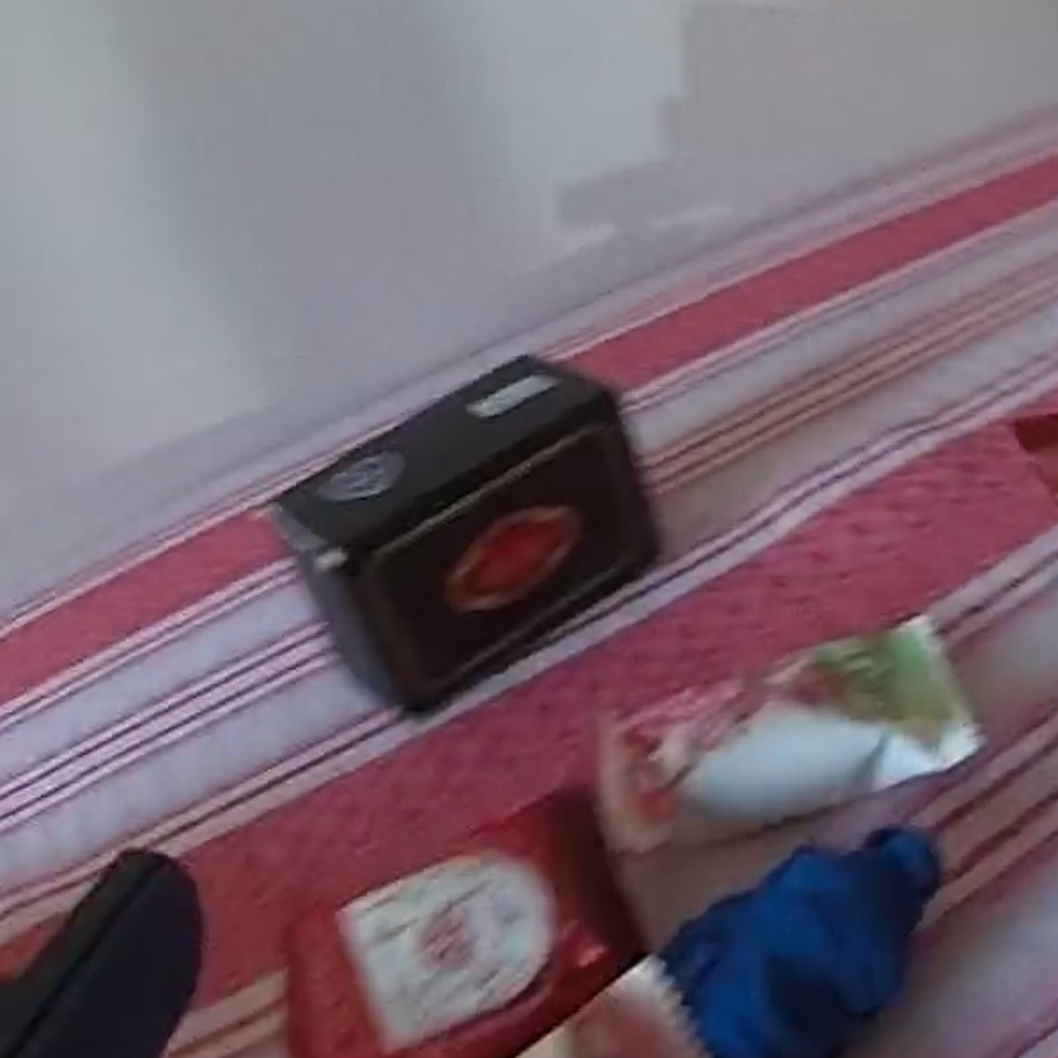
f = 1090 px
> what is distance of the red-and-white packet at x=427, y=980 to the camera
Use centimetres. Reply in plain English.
The z-distance from the camera to the red-and-white packet at x=427, y=980 is 18cm.
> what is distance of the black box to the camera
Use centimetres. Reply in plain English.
The z-distance from the camera to the black box is 27cm.
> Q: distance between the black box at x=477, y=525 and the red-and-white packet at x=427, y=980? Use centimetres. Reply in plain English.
distance from the black box at x=477, y=525 to the red-and-white packet at x=427, y=980 is roughly 13cm
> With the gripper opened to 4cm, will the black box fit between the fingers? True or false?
false
